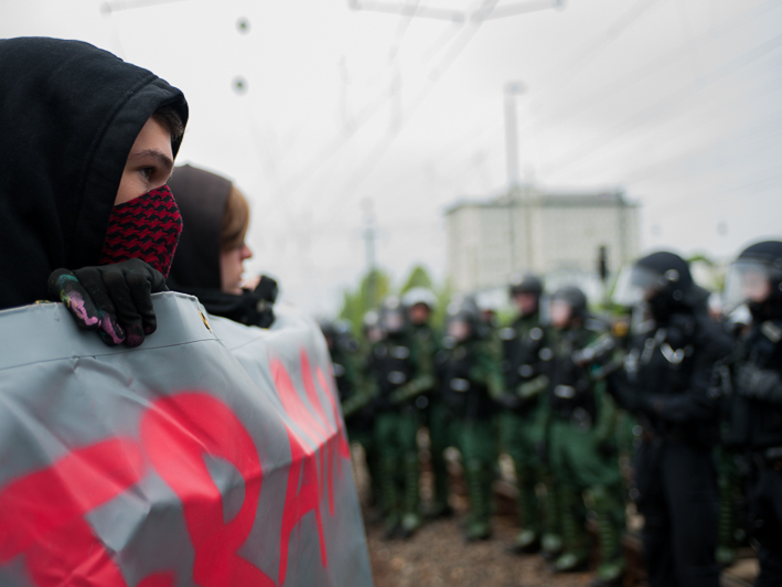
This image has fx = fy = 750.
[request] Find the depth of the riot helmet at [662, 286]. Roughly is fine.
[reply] about 3.3 m
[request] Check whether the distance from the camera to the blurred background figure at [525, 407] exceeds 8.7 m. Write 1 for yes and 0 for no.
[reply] 0
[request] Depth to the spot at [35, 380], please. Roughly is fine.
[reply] about 1.3 m
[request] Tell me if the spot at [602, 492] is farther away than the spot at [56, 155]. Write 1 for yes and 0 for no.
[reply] 1
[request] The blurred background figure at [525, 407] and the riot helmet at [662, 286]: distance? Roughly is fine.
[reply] about 1.6 m
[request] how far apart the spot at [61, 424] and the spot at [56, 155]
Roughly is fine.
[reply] about 0.5 m
